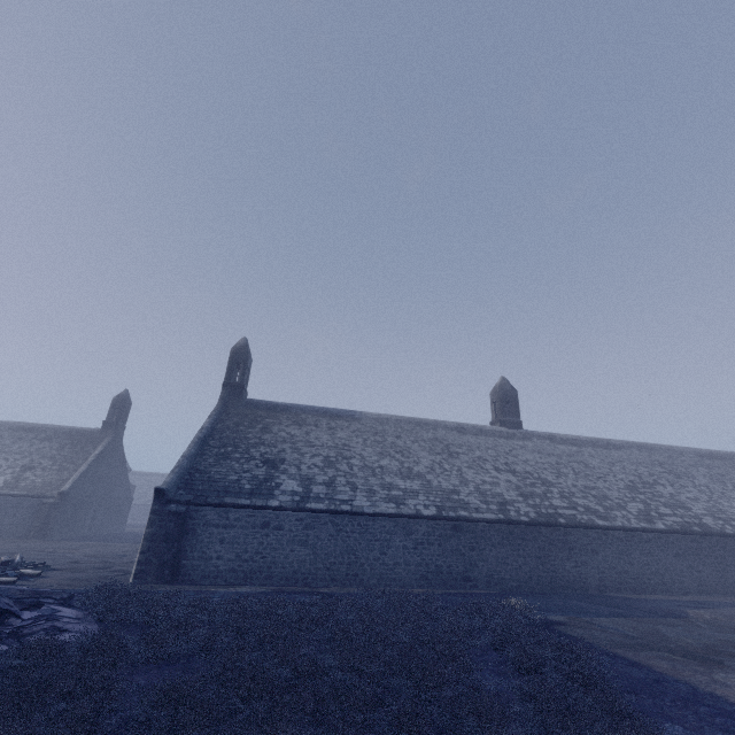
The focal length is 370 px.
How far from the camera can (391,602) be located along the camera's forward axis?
10.7 meters

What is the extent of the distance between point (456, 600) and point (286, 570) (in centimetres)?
659

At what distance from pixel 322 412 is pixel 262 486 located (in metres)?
7.76

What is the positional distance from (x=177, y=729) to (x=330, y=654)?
327cm

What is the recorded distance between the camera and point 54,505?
87.1ft

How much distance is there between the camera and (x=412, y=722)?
4.57m

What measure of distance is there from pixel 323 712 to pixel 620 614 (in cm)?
1301

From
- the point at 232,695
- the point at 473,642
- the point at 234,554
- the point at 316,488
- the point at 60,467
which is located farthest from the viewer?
the point at 60,467

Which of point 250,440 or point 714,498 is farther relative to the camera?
point 714,498

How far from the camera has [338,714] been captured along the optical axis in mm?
4219

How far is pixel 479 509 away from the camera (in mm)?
17328

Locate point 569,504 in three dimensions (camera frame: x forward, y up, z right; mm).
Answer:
(18969, -7084, 10403)

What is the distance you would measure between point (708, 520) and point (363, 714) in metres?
24.4

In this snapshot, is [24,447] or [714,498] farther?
[24,447]

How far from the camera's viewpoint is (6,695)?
169 inches

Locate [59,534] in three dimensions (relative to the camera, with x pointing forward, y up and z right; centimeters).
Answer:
(2712, -1233, -2276)

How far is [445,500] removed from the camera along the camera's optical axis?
57.4 feet

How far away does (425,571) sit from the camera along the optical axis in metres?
15.6

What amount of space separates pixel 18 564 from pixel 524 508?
2169 centimetres

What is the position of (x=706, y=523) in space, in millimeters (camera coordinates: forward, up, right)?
(19734, -8356, 18223)

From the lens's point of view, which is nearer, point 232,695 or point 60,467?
point 232,695

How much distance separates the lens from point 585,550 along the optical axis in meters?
17.4

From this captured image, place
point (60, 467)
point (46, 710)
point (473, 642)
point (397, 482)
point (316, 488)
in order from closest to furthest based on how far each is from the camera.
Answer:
point (46, 710), point (473, 642), point (316, 488), point (397, 482), point (60, 467)
